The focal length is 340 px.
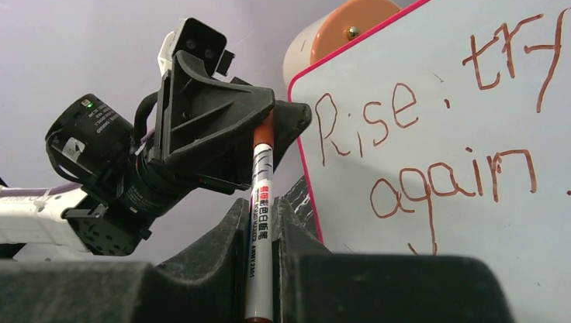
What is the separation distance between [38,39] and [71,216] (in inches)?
19.41

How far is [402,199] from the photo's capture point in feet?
1.049

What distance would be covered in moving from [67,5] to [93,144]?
1.768 feet

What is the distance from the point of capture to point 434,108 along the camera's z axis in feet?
0.944

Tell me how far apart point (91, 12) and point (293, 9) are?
0.433 metres

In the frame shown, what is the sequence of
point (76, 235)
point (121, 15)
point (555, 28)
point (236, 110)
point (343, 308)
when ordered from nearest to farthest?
point (343, 308) → point (236, 110) → point (555, 28) → point (76, 235) → point (121, 15)

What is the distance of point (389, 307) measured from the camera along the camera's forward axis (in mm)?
31

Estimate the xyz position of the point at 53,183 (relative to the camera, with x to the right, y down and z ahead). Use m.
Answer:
(-0.456, 0.044, 0.648)

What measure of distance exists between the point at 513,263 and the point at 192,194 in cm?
65.8

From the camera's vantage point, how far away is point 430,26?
0.283 metres

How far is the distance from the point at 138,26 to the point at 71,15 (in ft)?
0.395

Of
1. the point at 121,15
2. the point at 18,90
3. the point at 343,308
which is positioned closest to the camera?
the point at 343,308

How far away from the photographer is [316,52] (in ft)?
1.907

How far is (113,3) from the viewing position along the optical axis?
671mm

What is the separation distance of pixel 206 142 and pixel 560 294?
263 mm

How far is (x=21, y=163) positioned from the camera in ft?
2.050

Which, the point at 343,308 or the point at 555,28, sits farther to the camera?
the point at 555,28

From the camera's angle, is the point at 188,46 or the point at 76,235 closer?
the point at 188,46

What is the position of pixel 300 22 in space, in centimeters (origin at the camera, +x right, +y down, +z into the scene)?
(3.6, -33.5, 81.1)

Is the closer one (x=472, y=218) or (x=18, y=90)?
(x=472, y=218)

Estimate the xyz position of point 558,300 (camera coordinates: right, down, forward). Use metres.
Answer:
(0.191, 0.098, 0.235)

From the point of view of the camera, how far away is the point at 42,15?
62.5 centimetres

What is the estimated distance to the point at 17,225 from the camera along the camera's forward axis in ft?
1.182
